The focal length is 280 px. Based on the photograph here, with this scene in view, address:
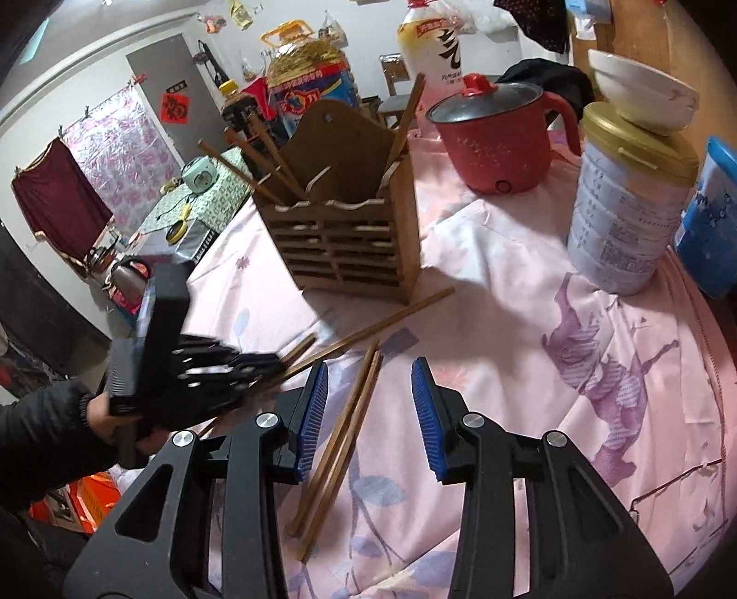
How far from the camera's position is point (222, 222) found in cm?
151.4

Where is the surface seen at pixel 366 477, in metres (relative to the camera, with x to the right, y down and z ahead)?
(-0.002, 0.149, 0.196)

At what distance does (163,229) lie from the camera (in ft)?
4.789

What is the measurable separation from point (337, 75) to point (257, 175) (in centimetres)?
25.1

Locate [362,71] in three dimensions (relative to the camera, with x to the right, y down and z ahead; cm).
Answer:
(-5.7, -193.6, 190.0)

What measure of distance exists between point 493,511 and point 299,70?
0.581 meters

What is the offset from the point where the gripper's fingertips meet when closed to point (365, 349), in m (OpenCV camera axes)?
(-0.005, 0.016, 0.144)

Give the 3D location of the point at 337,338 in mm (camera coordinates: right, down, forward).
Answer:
(-33, 45, 290)

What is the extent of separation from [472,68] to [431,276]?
93.83 inches

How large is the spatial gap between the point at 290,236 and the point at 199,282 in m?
0.259

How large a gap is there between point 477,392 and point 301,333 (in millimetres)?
192

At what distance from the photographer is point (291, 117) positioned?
0.461 metres

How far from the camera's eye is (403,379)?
0.799 feet

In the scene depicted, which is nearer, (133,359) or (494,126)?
(133,359)

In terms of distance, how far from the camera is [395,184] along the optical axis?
205 mm

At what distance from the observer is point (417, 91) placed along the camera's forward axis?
0.171m

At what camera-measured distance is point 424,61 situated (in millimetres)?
336

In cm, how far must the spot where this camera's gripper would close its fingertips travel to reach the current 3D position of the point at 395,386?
12.3

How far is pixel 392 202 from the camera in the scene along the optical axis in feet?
0.673

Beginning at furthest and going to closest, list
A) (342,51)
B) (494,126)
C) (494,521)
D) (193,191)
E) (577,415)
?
1. (193,191)
2. (342,51)
3. (494,126)
4. (577,415)
5. (494,521)

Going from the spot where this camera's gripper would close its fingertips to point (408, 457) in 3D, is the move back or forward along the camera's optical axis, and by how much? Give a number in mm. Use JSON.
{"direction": "forward", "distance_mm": 70}

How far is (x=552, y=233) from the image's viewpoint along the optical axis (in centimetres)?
28.8

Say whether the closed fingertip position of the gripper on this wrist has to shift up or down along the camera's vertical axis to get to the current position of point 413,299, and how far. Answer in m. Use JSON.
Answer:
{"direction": "up", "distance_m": 0.032}

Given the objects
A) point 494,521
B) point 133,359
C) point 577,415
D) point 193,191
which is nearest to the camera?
point 494,521

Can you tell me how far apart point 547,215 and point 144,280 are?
153.2cm

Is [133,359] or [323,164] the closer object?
[133,359]

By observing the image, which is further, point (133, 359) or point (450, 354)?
point (450, 354)
